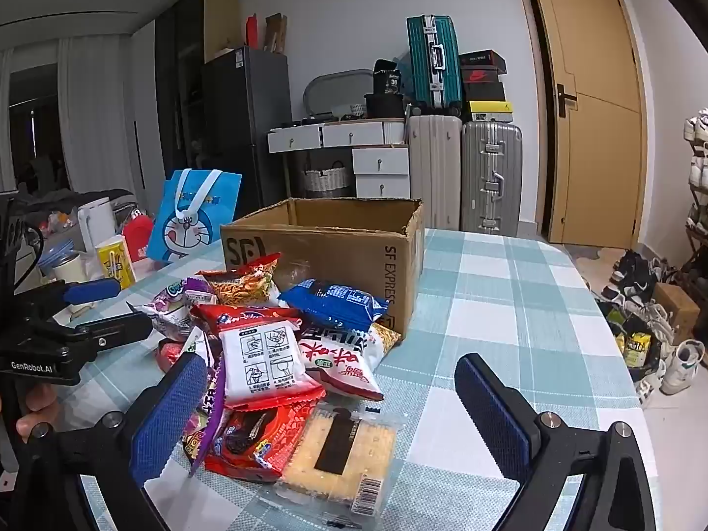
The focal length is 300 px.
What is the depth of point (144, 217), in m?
0.891
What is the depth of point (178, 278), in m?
0.504
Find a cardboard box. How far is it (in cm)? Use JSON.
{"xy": [364, 243], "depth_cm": 26.9}
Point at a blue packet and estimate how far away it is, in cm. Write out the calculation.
Position in the image: (334, 305)
Endpoints: (327, 326), (338, 284)
Span in the image = sqrt((338 - 327)^2 + (326 - 284)^2) = 43 px
Actual span ≈ 3.5 cm
Distance = focal length * actual span / span in the image = 300 * 3.5 / 43 = 24.4 cm
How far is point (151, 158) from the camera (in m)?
3.029
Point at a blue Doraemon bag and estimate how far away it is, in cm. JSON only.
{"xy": [198, 201], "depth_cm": 73.3}
